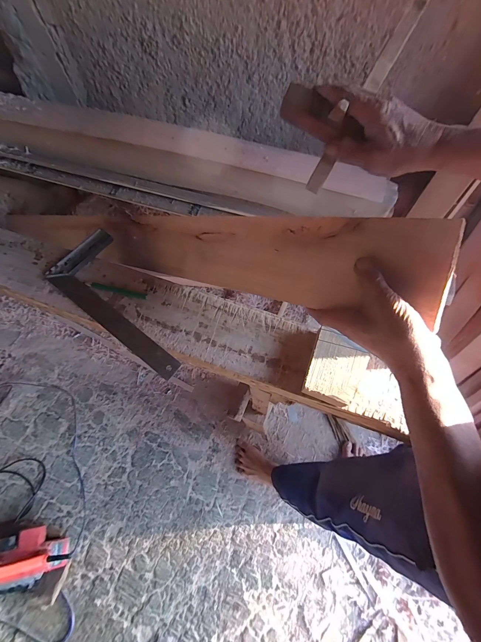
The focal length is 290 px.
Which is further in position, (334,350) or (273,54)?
(273,54)

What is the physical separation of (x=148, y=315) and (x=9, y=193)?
1.451m

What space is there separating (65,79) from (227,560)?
163.7 cm

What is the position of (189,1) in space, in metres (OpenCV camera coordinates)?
(-0.118, -0.734, 0.664)

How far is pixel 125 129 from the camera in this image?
0.776 m

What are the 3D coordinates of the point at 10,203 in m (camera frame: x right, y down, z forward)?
(-1.149, -0.587, 1.442)

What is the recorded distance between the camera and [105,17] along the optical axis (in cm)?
74.2

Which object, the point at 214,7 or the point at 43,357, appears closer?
the point at 214,7

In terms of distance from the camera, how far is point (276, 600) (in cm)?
92.1

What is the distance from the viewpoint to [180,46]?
2.457 feet

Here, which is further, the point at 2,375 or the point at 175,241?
the point at 2,375

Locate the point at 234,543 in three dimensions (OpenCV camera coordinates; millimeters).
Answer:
(-22, 760, 990)

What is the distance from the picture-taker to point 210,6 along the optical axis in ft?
2.172

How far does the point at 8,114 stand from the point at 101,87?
278mm

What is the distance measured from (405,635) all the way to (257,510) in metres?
0.545

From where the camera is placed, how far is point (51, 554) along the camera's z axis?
902 millimetres

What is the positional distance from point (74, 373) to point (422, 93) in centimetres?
148.1

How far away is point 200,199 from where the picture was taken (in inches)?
32.68

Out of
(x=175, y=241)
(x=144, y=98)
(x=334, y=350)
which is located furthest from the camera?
(x=144, y=98)

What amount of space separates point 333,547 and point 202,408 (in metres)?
0.653

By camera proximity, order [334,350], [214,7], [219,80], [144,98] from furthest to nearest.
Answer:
[144,98]
[219,80]
[214,7]
[334,350]

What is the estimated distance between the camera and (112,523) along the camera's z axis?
101.2cm

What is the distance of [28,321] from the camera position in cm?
128.6
